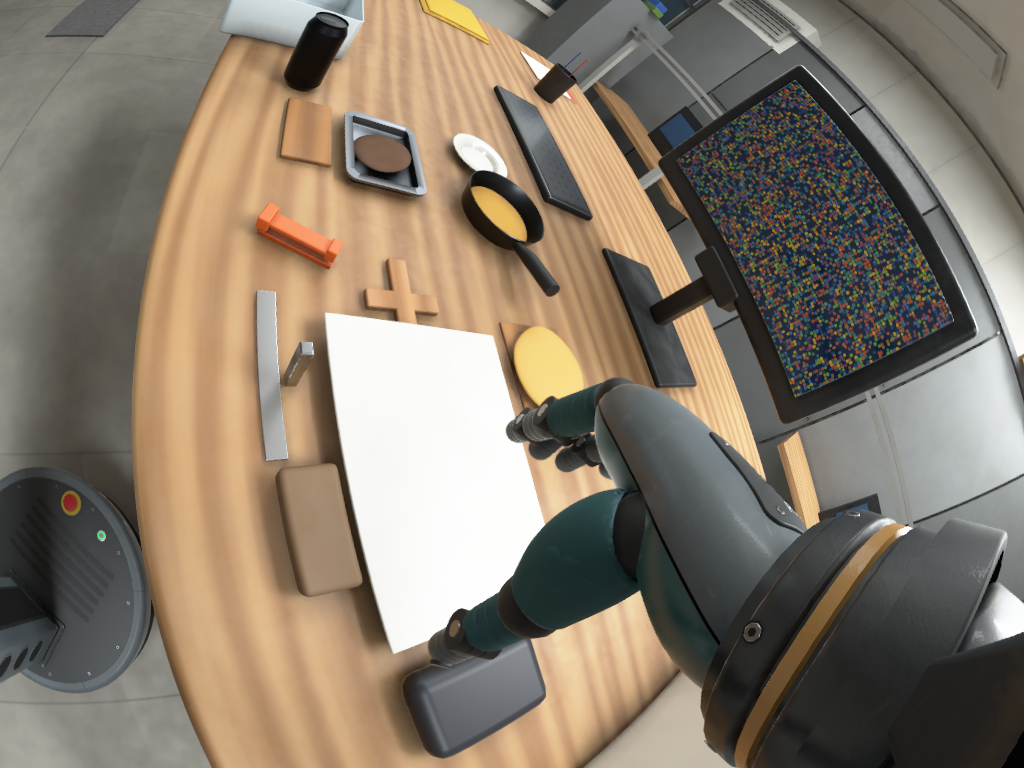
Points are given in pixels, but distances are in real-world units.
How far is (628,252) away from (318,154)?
741 mm

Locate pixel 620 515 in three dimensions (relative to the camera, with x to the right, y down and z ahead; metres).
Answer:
(0.026, 0.031, 0.094)

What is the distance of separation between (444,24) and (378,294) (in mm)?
1120

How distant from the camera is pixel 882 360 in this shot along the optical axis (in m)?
0.492

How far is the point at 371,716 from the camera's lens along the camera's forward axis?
0.824 feet

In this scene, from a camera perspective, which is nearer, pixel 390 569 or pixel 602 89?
pixel 390 569

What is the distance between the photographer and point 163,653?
1.881 feet

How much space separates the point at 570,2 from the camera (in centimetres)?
221.2

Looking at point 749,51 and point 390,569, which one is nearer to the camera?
point 390,569

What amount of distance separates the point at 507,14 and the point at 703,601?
3.904 meters

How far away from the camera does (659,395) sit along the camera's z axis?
12.4 centimetres

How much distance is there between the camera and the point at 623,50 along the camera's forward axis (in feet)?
7.551

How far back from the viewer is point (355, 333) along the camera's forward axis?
367 millimetres

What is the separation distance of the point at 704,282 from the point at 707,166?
24.5 centimetres

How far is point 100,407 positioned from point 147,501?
0.890 metres

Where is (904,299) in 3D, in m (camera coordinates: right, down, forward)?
(0.635, -0.137, 0.452)

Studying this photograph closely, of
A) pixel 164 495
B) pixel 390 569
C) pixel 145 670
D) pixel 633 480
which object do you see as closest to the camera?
pixel 633 480

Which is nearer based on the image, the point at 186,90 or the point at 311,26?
the point at 311,26

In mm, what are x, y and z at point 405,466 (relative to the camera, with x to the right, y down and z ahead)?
(-94, 73, 354)

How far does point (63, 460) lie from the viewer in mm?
565

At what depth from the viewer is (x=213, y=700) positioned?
18.2 cm

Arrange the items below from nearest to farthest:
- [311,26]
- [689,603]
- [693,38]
1. [689,603]
2. [311,26]
3. [693,38]

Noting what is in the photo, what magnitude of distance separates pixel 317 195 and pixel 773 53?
3682 mm
